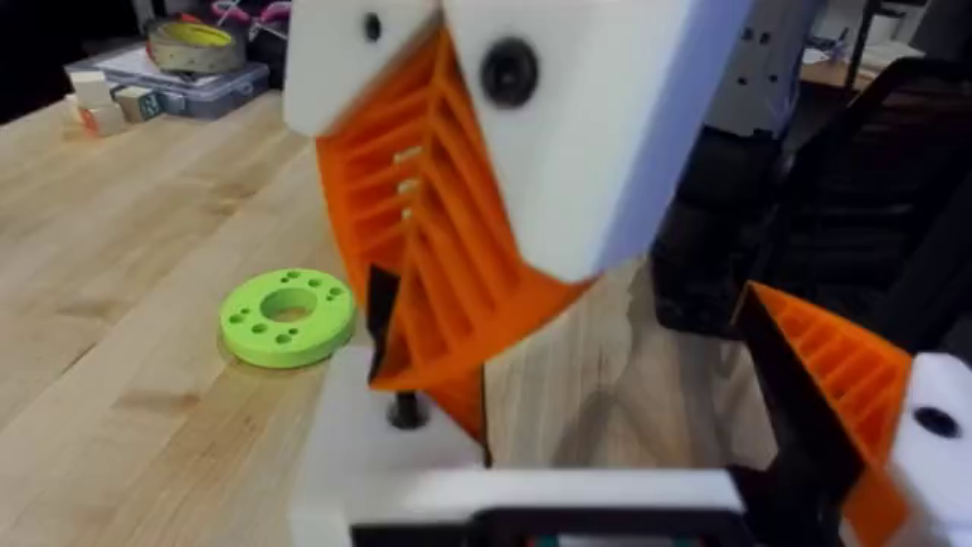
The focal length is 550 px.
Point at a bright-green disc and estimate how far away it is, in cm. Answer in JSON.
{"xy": [289, 310], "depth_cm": 40.2}
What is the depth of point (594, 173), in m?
0.093
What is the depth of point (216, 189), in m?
0.533
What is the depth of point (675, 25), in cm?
8.4
